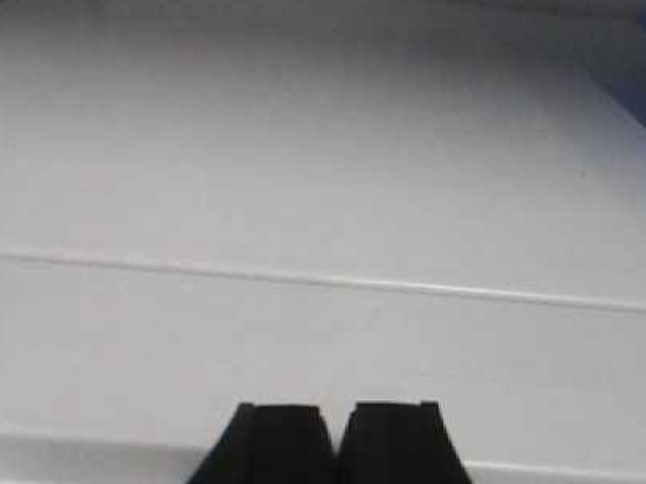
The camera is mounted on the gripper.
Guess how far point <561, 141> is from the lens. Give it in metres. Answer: 0.289
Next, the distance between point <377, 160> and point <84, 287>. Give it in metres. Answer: 0.116
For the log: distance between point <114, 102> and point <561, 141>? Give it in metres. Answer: 0.163
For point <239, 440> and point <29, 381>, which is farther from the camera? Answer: point <29, 381>
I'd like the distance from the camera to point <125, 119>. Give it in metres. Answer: 0.272
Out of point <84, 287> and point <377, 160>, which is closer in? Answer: point <84, 287>
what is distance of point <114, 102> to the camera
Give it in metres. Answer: 0.285
